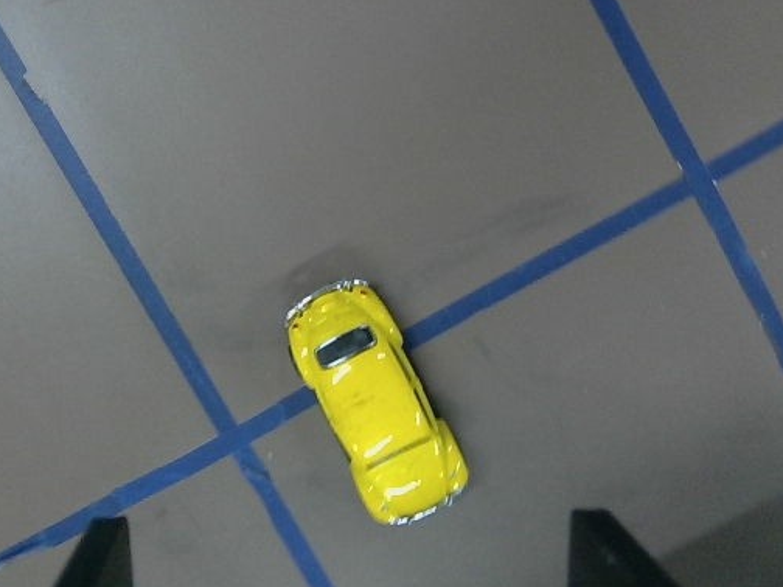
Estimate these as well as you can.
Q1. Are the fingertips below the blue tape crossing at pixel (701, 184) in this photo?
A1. Yes.

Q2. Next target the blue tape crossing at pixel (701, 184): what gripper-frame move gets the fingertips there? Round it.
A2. Right 17 cm, up 8 cm, forward 17 cm.

